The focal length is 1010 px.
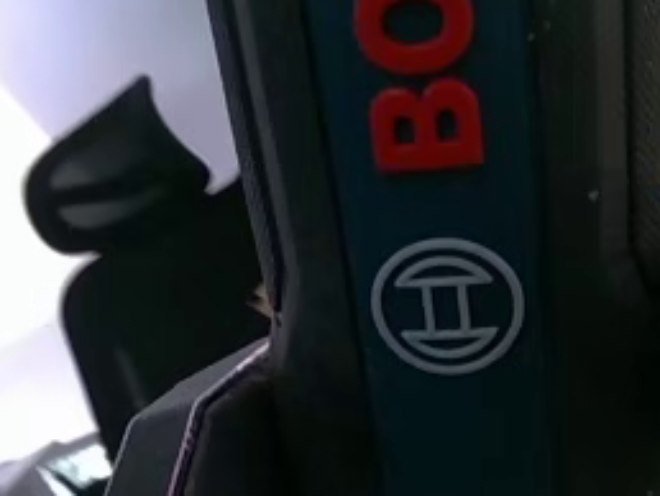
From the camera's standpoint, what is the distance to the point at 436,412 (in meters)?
0.08

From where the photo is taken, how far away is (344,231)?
7.3 centimetres

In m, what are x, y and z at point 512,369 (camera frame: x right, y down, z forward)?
(0.014, 0.009, 0.075)

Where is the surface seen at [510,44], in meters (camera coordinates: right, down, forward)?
(0.012, -0.013, 0.066)

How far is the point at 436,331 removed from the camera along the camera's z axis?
74mm

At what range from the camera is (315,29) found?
0.07 metres

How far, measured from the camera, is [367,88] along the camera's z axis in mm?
68

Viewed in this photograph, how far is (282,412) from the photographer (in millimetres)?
86

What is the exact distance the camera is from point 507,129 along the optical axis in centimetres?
6.8

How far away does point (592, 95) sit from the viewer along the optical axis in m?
0.07

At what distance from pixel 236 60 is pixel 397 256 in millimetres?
18

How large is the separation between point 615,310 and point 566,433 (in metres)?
0.01

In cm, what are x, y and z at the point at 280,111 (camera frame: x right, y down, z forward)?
(-0.3, -0.9, 7.1)

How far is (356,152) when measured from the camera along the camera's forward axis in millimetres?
70
